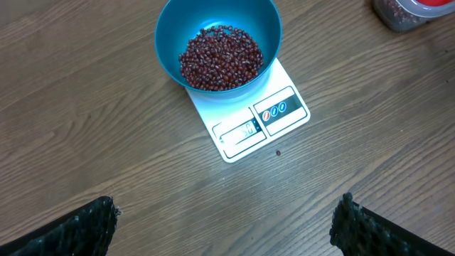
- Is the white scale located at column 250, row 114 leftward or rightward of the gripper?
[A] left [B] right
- [B]
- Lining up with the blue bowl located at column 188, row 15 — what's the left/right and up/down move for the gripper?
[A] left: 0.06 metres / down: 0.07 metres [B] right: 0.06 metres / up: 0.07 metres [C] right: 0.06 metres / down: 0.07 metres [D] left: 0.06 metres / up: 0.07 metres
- [D]
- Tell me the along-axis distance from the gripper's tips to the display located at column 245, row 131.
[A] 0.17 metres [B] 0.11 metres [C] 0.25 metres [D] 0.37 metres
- [C]
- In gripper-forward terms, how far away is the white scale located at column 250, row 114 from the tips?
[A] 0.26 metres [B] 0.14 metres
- [A]
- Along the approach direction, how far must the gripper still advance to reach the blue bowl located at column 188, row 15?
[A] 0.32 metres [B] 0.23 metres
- [A]
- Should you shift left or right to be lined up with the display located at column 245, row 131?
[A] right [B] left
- [A]
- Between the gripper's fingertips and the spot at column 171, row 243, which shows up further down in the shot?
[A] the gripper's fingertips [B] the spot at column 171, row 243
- [B]
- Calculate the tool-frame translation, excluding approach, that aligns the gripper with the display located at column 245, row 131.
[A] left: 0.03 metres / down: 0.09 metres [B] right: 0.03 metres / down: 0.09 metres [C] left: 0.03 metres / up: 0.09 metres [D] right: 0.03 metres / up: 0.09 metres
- [B]
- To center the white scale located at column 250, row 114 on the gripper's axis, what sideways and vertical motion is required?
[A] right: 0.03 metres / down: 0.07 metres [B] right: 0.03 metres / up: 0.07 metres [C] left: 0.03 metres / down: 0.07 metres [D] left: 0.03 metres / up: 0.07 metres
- [A]
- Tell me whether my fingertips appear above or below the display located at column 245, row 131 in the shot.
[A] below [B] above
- [A]
